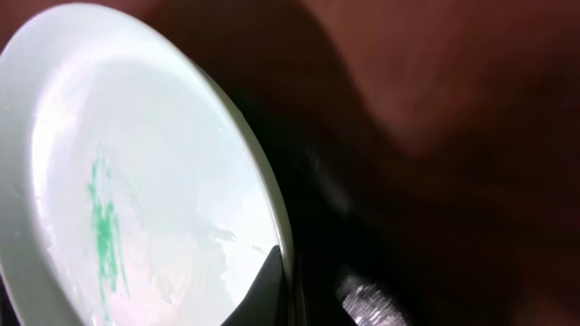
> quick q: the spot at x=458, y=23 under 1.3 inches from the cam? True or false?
False
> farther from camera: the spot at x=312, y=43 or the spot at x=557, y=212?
The spot at x=312, y=43
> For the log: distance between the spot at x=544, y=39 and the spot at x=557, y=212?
Around 1.6 inches
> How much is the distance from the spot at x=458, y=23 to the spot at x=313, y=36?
Around 1.7 inches
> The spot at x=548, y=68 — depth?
Around 2.7 inches
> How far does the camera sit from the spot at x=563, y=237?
Around 2.7 inches
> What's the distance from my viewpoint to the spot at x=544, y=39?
Around 2.7 inches
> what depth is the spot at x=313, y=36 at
Around 3.9 inches
